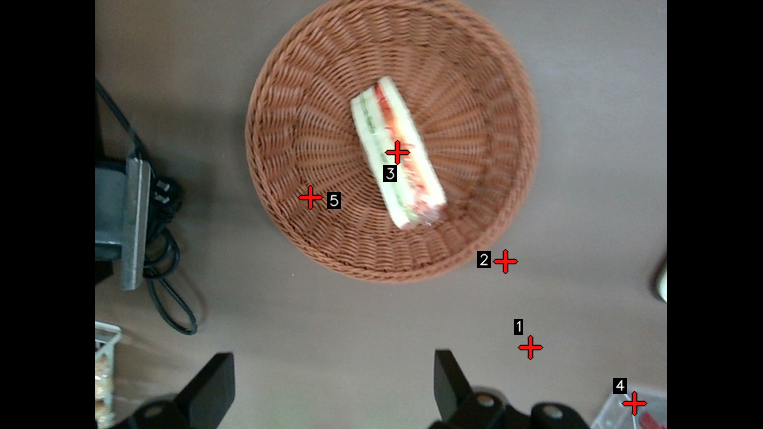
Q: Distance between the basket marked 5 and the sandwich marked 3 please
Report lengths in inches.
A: 5.8
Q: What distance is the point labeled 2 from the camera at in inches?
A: 17.7
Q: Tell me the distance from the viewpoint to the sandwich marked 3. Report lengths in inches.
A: 12.3
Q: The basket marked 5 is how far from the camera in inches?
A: 16.3
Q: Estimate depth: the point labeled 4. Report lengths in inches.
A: 20.6
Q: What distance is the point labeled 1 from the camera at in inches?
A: 19.4
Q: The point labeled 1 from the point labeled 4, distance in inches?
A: 7.7
